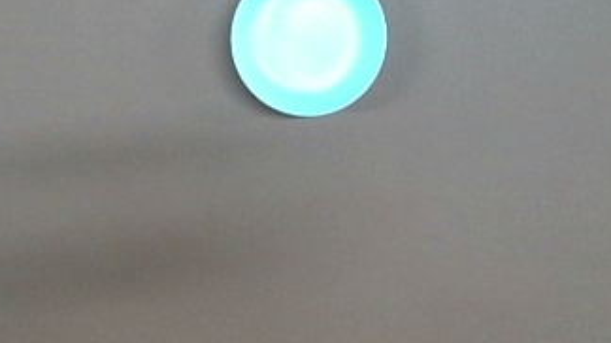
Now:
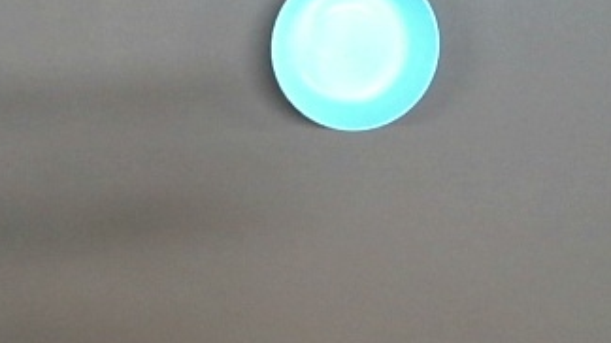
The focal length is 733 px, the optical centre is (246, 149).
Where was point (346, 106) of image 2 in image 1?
[304, 95]
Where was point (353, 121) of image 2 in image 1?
[311, 107]
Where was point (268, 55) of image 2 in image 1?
[229, 52]
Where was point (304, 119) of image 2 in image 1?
[266, 109]
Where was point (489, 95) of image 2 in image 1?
[440, 79]
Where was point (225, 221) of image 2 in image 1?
[200, 211]
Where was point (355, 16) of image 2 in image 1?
[308, 10]
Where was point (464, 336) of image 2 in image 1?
[434, 312]
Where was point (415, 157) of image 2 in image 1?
[375, 141]
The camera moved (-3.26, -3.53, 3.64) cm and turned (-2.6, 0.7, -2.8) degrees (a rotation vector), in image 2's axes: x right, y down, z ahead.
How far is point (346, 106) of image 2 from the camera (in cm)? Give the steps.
In image 1: (304, 95)
Lens distortion: small
With the camera's turn undone = (304, 95) rotated by (2.6, -0.7, 2.8) degrees = (299, 64)
Parallax in x = 299 - 346 = -47 px
Pixels from centre = 299 - 246 = 53 px
Depth = (focal length * move right - pixels from centre * move ahead) / parallax = (733 * (-3.26) - 53 * 3.64) / (-47) = (-2389.58 - 192.92) / (-47) = -2582.5 / (-47) = 54.9 cm
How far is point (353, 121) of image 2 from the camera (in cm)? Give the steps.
In image 1: (311, 107)
Lens distortion: small
With the camera's turn undone = (311, 107) rotated by (2.6, -0.7, 2.8) degrees = (305, 77)
Parallax in x = 305 - 353 = -48 px
Pixels from centre = 305 - 246 = 59 px
Depth = (focal length * move right - pixels from centre * move ahead) / parallax = (733 * (-3.26) - 59 * 3.64) / (-48) = (-2389.58 - 214.76) / (-48) = -2604.34 / (-48) = 54.3 cm
